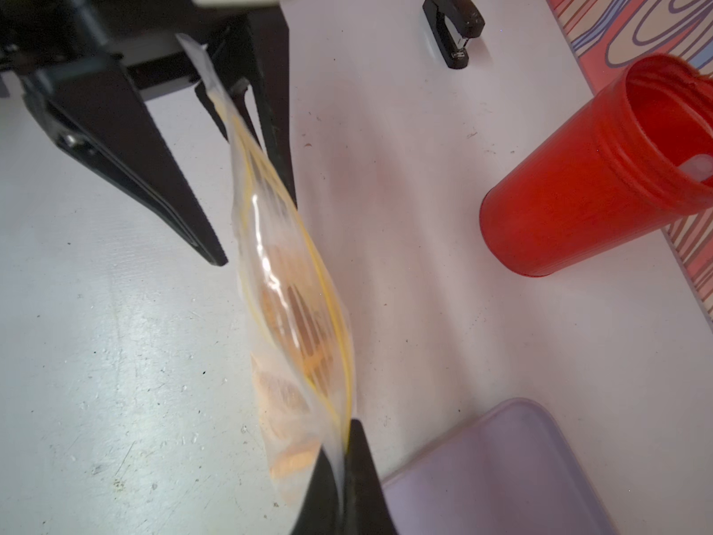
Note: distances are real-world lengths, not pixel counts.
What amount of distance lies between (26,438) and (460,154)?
45.3cm

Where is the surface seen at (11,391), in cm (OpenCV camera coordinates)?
(-24.9, 8.3, 20.9)

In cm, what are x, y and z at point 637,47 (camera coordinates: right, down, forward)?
(36.6, -26.8, 39.9)

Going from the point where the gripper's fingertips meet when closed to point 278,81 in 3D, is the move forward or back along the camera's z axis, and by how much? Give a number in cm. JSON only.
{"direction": "forward", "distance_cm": 4.1}

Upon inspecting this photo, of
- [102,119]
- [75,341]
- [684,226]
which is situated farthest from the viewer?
[684,226]

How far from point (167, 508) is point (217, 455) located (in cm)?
4.2

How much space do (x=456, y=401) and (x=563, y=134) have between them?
8.82 inches

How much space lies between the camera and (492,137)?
1.234 feet

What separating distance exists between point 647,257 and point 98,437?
1.894 ft

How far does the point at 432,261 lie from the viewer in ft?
1.01

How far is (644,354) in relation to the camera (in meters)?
0.33

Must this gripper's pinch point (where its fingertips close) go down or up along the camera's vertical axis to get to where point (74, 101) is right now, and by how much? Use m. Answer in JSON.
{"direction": "up", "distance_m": 0.098}

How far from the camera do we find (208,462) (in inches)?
8.74

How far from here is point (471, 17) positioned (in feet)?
1.17

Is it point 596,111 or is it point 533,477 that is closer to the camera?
point 596,111

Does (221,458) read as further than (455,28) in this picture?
No

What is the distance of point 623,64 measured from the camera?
1.356 feet

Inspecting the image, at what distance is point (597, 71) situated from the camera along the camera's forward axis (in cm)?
44.2

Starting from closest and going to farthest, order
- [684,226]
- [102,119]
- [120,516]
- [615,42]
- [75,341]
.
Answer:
1. [102,119]
2. [120,516]
3. [75,341]
4. [684,226]
5. [615,42]

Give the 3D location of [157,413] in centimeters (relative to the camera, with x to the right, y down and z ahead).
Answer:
(-15.2, 10.3, 22.4)

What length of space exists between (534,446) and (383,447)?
0.14m

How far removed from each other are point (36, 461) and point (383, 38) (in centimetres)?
51.2

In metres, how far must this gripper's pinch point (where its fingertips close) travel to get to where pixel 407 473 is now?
0.19

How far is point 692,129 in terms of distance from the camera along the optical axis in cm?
23.1

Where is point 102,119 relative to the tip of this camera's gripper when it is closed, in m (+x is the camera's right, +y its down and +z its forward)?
(-0.082, -0.096, 0.001)

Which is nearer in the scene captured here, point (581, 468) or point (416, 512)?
point (416, 512)

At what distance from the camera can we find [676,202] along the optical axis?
0.634ft
